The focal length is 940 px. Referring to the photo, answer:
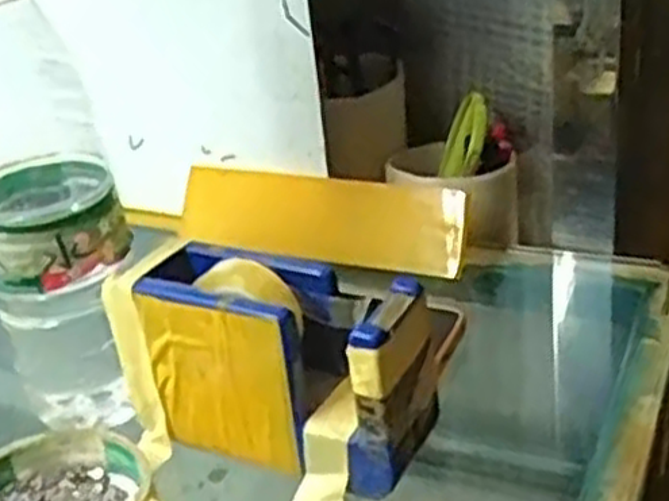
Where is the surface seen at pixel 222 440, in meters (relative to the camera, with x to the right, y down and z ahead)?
(-0.048, 0.082, 0.414)

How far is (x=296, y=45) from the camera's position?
1.778 feet

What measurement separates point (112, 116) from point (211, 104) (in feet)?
0.278

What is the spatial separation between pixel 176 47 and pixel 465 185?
0.656ft

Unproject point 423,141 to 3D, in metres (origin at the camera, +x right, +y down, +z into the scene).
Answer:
(0.064, -0.078, 0.671)

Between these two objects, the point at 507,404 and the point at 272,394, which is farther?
the point at 507,404

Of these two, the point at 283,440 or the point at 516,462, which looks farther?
the point at 516,462

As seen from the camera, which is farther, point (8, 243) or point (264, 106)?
point (264, 106)

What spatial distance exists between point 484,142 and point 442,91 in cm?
9.2

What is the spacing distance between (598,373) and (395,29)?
27.1cm

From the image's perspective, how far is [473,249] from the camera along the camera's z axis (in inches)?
22.07

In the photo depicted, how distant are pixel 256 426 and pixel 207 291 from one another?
62 mm

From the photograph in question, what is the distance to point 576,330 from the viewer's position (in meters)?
0.578

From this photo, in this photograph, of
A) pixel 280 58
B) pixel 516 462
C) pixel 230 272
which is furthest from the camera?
pixel 516 462

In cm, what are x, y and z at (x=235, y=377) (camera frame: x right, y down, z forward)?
(-4.0, 5.2, 39.1)

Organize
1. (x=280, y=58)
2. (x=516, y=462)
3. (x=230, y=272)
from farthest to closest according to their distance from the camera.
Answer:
(x=516, y=462) → (x=280, y=58) → (x=230, y=272)

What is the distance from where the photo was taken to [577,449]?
62.7 cm

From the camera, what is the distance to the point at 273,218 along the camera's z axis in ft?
1.945

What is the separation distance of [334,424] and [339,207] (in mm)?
213

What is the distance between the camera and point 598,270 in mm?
533

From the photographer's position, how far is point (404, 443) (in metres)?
0.383

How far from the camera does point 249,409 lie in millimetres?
397

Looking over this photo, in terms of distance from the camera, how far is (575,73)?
505 mm
